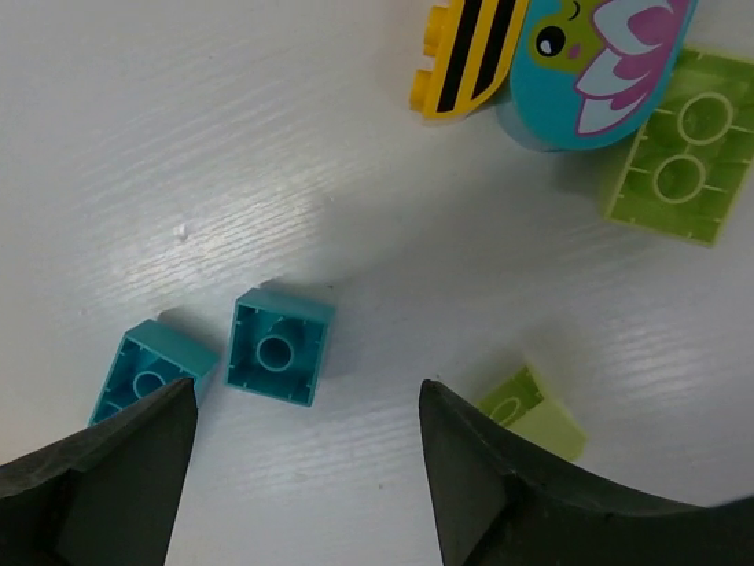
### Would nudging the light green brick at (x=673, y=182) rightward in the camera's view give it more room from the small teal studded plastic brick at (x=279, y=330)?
yes

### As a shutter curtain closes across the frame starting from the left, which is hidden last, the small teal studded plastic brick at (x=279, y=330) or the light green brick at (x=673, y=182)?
the light green brick

